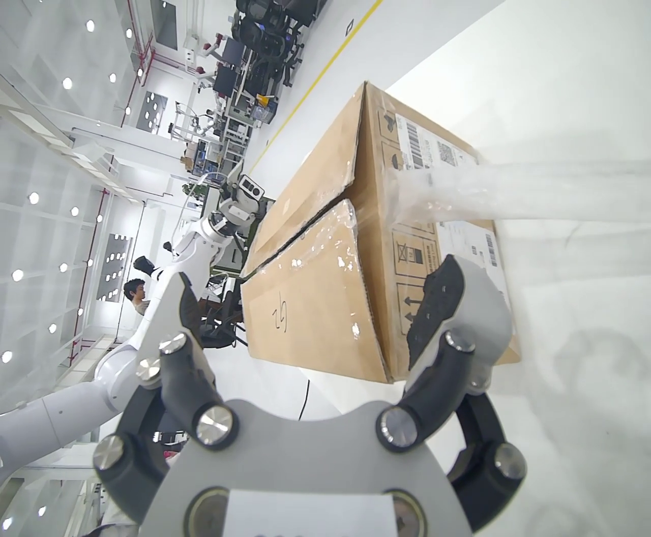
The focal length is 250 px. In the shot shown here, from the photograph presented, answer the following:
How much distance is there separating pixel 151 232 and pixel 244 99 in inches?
154.34

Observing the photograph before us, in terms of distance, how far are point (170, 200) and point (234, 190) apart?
641.3 centimetres

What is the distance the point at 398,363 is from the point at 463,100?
0.350m

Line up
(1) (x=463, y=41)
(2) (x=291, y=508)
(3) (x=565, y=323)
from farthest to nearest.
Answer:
(1) (x=463, y=41) → (3) (x=565, y=323) → (2) (x=291, y=508)

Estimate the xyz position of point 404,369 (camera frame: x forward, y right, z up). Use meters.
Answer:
(0.127, 0.045, -0.059)

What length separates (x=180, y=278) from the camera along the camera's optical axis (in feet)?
0.350

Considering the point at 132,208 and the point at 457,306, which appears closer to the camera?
the point at 457,306

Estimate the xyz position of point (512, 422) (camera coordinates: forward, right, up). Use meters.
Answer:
(0.204, 0.177, -0.149)

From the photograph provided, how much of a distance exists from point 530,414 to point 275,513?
261 millimetres

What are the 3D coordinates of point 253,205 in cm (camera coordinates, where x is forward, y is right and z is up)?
(50.9, -13.9, 11.3)

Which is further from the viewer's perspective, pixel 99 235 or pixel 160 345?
pixel 99 235

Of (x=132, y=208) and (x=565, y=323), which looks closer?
(x=565, y=323)

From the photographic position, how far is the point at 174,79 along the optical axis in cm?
521.4

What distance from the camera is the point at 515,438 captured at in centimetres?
19.9

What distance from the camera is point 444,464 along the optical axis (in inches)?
9.83

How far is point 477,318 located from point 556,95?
283mm

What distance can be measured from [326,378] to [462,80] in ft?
1.786

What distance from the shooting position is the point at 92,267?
17.684ft

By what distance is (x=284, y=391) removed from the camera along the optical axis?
186.3 cm

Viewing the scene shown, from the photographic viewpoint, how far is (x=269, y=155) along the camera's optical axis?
372.1 cm

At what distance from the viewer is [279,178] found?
3.061m

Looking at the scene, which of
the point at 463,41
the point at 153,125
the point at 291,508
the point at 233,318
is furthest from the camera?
the point at 153,125

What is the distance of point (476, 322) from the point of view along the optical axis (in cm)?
7.5
